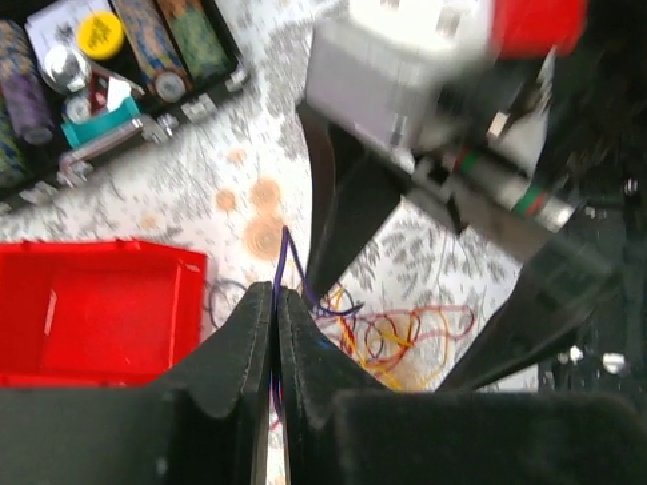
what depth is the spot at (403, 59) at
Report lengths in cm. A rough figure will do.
13 cm
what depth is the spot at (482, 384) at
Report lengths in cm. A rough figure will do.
21 cm
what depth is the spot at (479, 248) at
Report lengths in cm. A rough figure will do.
46 cm
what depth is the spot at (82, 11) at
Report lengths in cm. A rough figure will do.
53 cm
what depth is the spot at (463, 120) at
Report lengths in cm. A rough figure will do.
14 cm
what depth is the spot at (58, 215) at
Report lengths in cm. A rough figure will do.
51 cm
